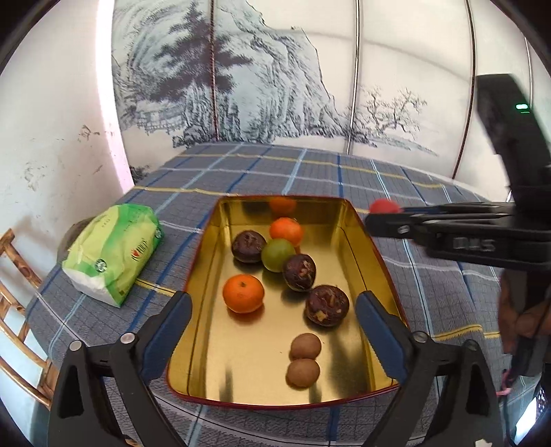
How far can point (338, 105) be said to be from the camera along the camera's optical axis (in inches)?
24.21

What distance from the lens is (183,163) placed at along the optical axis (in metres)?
0.52

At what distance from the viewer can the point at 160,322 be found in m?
0.07

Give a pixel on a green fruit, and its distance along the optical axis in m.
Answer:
(278, 255), 0.218 m

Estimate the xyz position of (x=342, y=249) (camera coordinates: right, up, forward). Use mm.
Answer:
(90, -21, 268)

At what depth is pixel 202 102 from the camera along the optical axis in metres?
0.64

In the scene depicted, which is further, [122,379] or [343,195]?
[343,195]

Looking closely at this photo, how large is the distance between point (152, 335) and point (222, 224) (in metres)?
0.22

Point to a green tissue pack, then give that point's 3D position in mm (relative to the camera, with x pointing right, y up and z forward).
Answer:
[114,250], at (-181, -20, 189)

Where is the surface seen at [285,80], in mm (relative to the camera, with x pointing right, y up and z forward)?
(38, 515, 575)

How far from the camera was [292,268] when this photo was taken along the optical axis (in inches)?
7.93

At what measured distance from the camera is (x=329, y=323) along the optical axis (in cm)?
17.4

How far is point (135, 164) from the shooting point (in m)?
0.81

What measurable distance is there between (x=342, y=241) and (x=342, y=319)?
12.6 centimetres

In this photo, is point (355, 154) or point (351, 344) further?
point (355, 154)

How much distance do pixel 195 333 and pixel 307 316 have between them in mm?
108

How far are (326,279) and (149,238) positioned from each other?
0.22 m

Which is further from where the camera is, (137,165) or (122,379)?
(137,165)

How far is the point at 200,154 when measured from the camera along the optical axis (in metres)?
0.57
